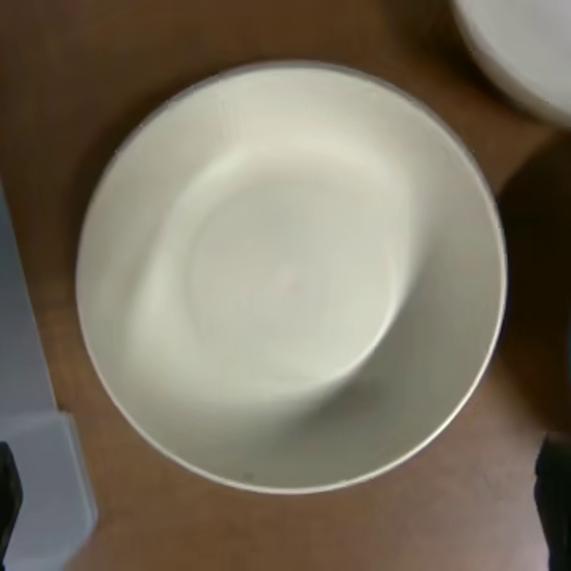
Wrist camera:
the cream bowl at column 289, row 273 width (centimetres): 20
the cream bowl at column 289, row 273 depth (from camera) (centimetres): 29
